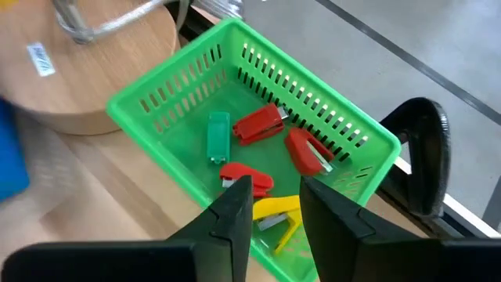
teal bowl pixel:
Teal bowl not visible.
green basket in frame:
Yes.
